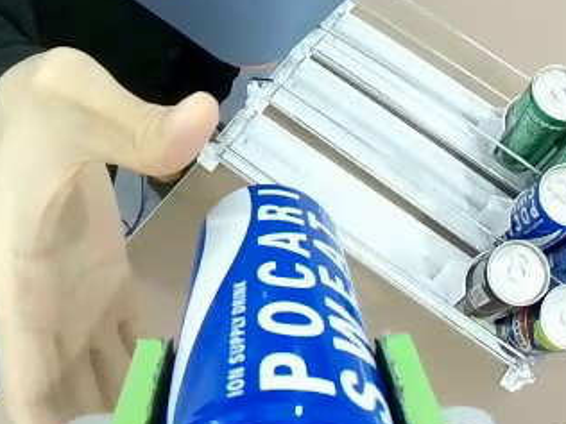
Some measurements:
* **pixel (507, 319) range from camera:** 54.8 cm.
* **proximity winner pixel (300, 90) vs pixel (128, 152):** Pixel (128, 152).
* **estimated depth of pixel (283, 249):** 17.5 cm.
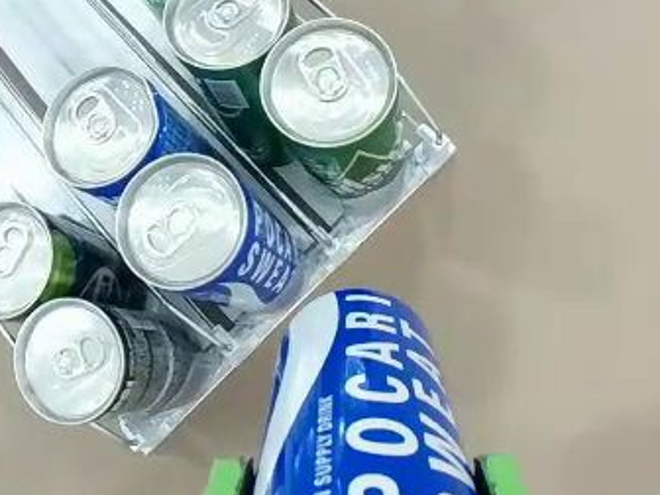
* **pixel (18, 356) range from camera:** 27.6 cm.
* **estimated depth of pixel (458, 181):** 39.2 cm.
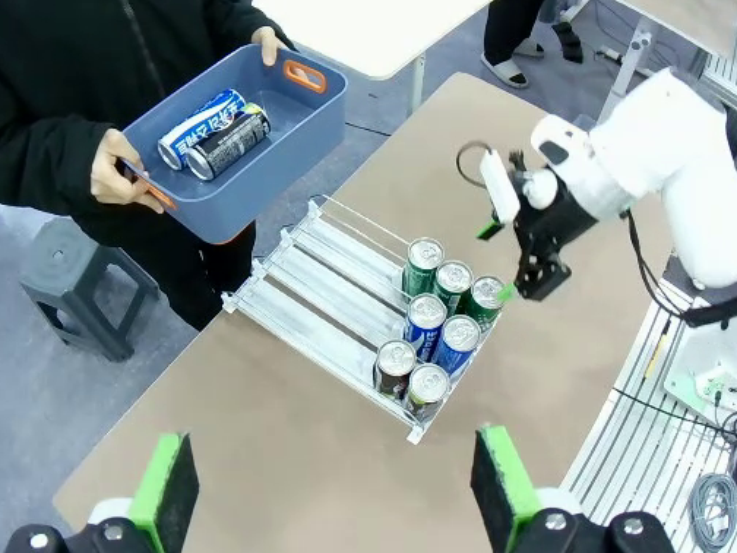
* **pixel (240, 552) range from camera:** 65.7 cm.
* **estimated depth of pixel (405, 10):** 128.1 cm.
